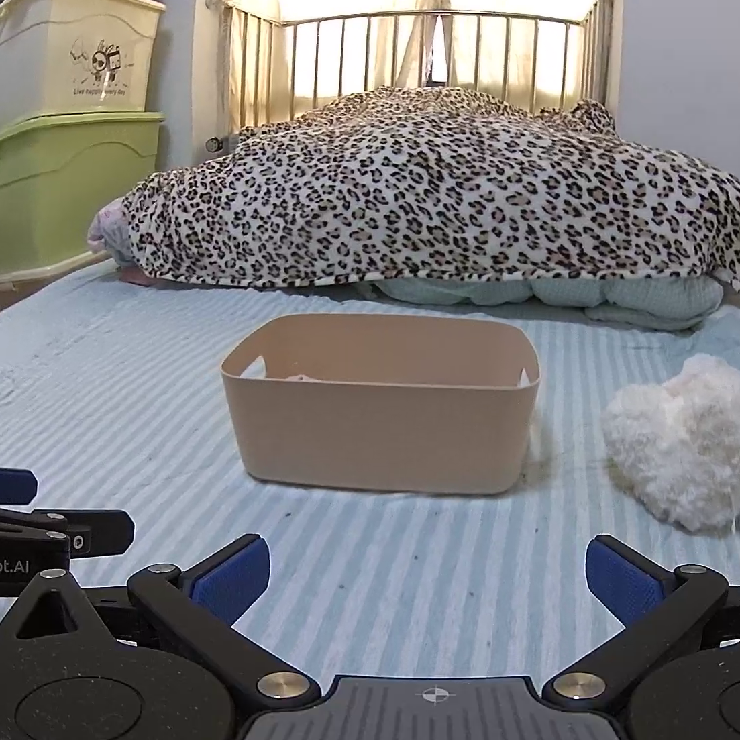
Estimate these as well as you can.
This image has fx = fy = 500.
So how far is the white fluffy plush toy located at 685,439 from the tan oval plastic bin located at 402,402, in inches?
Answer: 10.2
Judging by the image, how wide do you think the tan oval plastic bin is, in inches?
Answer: 10.8
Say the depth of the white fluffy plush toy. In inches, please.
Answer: 16.7
